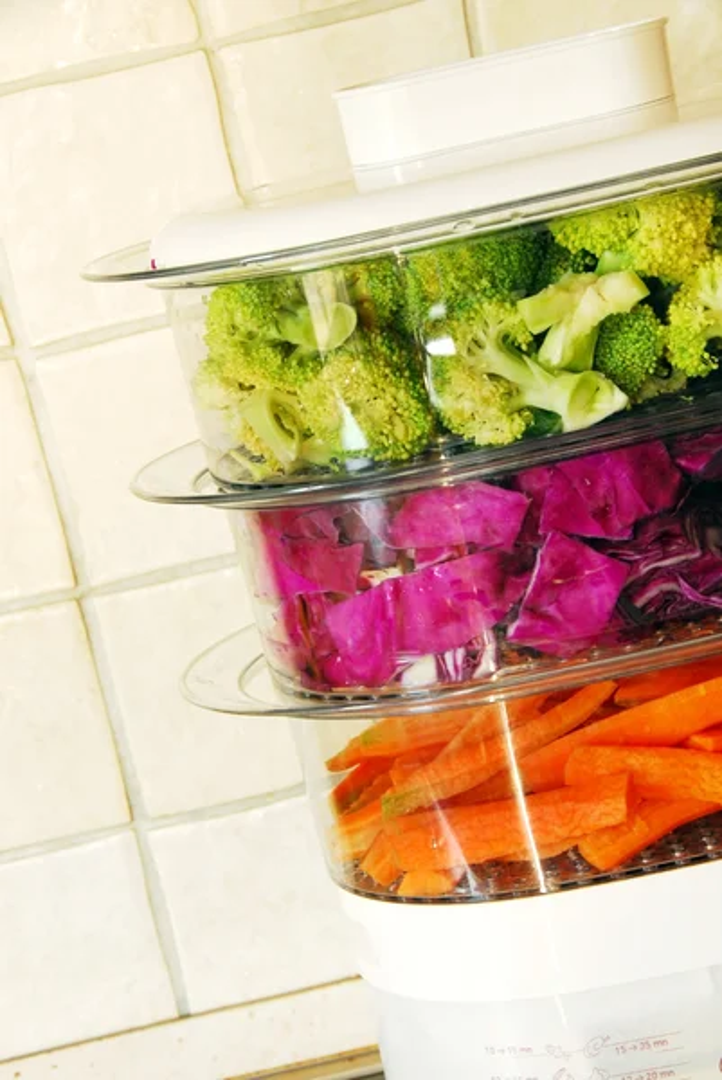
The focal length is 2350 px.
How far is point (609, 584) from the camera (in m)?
0.790
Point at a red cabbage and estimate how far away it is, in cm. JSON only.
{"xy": [418, 616], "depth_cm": 80.3}
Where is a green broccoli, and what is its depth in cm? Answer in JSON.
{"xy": [506, 378], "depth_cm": 78.0}
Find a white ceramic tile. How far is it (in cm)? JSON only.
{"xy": [117, 443], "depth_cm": 104.2}
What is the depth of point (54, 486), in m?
1.046
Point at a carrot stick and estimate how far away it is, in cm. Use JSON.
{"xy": [506, 825], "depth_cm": 83.0}
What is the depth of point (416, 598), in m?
0.801
